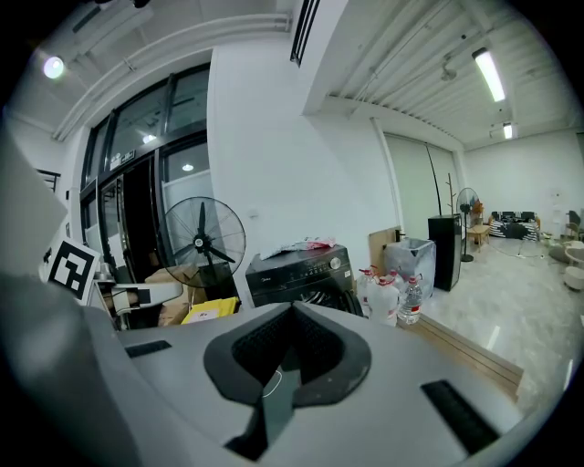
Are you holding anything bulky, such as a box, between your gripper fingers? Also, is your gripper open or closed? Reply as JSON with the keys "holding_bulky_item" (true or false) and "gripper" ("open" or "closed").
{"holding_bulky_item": false, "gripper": "closed"}
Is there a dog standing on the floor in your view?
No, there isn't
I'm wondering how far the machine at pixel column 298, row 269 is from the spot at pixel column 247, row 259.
It's about 0.84 metres.
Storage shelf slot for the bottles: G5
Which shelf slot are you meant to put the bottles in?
G5
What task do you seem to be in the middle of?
Unclear; possibly moving around the room
